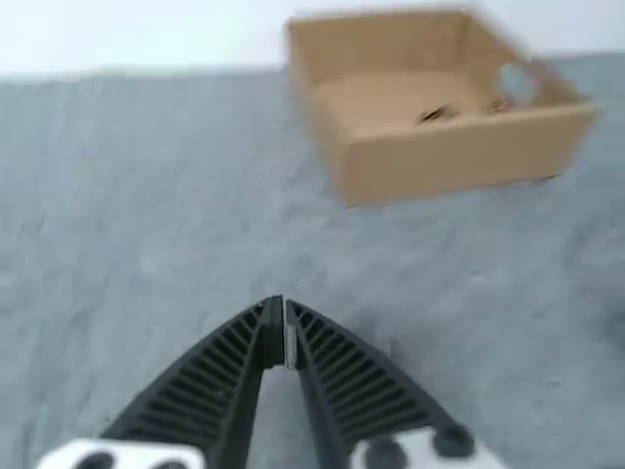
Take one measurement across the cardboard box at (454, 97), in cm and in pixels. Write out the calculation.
Physical size ≈ 20.9 cm
Edge pixels: (305, 113), (569, 85)
Apparent size = √((569 − 305)² + (113 − 85)²) = 265 px
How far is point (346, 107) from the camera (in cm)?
39.4
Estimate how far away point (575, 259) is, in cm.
28.6
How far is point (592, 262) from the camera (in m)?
0.285
